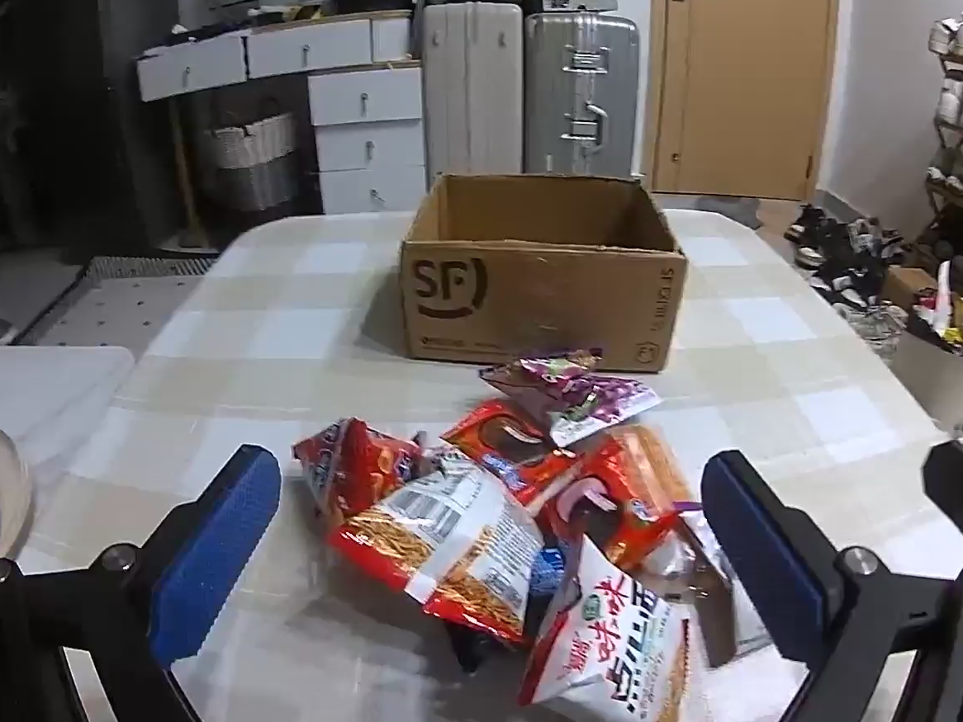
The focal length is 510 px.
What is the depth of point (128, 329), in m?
1.43
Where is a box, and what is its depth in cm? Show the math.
Pixel: (511, 265)
Opposite edges: (399, 262), (686, 277)
Span in pixels = √((686 - 399)² + (277 - 262)²) = 287 px
Physical span ≈ 23.2 cm
Distance from the camera = focal length × physical span / span in pixels = 510 × 23.2 / 287 = 41.2 cm
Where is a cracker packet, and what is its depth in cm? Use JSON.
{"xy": [447, 540], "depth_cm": 20.3}
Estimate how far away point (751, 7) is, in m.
2.00
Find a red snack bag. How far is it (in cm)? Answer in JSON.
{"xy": [350, 462], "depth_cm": 25.4}
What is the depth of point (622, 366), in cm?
43.8
